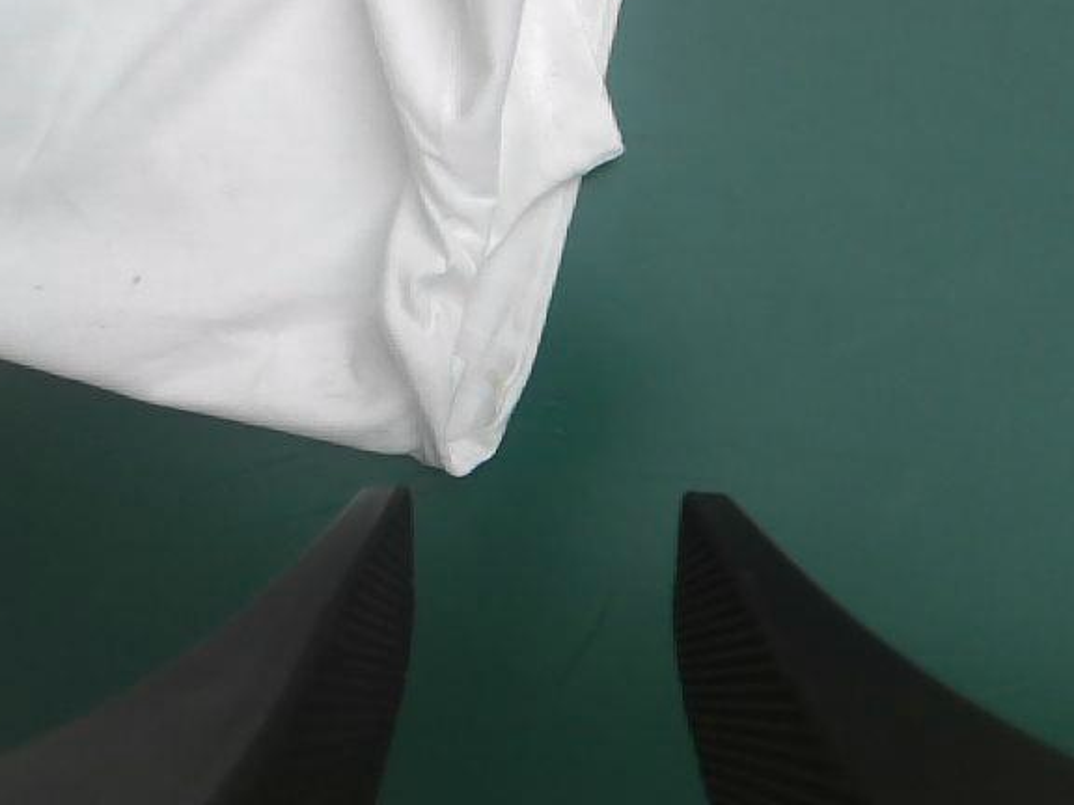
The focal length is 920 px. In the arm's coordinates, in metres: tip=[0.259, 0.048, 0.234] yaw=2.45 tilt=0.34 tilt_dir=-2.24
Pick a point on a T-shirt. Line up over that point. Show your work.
T-shirt: pixel (468, 440)
Where the gripper would land: (541, 413)
Gap right in the image ~ -0.022 m
Gap up in the image ~ -0.008 m
Image right, in the arm's axes = (cos(yaw), sin(yaw)) = (cos(2.45), sin(2.45)) = (-0.770, 0.638)
Image up, in the arm's axes = (-sin(yaw), cos(yaw)) = (-0.638, -0.770)
Move = gap right * image right + gap up * image up = -0.022 * (-0.770, 0.638) + (-0.008) * (-0.638, -0.770) = (0.022, -0.008) m
Target = tip + move = (0.259, 0.048) + (0.022, -0.008) = (0.281, 0.040) m
Length of the move = sqrt(0.022**2 + (-0.008)**2) = 0.023 m
Lined up before the move (within 0.02 m)? 0.023 >= 0.02, so no
